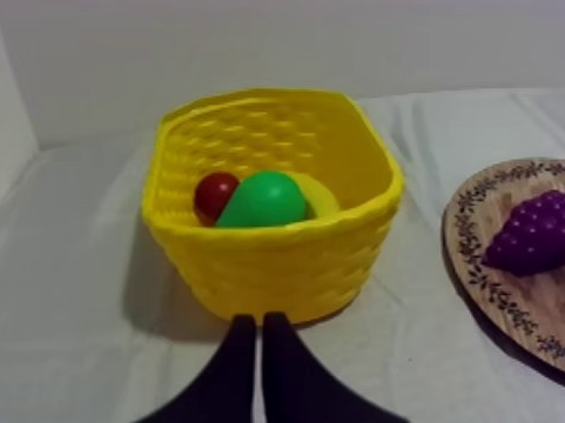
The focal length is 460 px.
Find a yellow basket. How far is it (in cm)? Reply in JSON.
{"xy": [204, 264], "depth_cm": 30.5}
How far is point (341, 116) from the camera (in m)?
0.423
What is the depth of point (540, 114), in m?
0.551
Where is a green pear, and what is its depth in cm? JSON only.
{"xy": [264, 200], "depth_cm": 36.6}
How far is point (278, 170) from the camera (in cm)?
49.5
